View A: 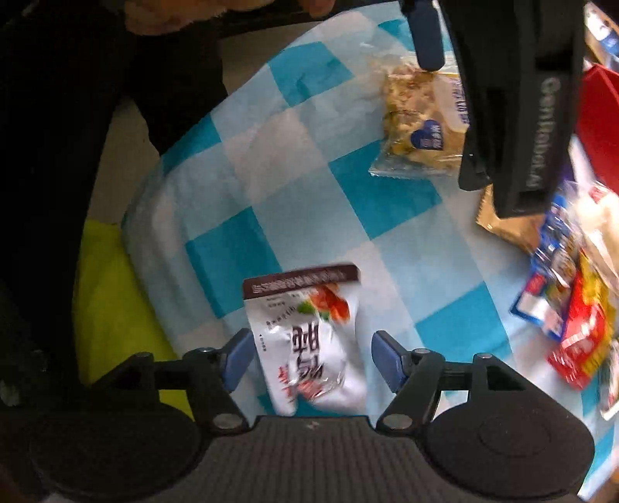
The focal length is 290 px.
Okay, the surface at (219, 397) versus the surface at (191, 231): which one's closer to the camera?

The surface at (219, 397), I think.

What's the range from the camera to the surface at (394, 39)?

Looks like 172 mm.

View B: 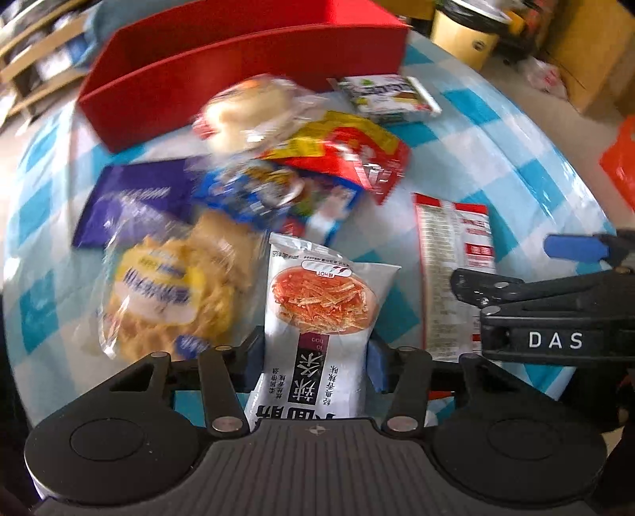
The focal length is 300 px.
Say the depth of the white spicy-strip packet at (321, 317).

The depth is 135 mm.

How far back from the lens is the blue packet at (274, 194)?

165 mm or so.

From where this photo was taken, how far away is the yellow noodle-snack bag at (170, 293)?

Roughly 134 mm from the viewpoint.

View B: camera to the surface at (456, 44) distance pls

Estimated at 673 mm.

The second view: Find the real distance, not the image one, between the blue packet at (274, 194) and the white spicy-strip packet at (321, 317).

I'd say 76 mm.

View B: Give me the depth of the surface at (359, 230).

Somewhere near 185 mm.

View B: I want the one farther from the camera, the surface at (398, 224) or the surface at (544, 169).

The surface at (544, 169) lies farther out.

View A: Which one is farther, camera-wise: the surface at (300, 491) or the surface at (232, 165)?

The surface at (232, 165) lies farther out.

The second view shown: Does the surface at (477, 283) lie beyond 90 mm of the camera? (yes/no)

Yes

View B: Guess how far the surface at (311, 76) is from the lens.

I'd estimate 209 mm.

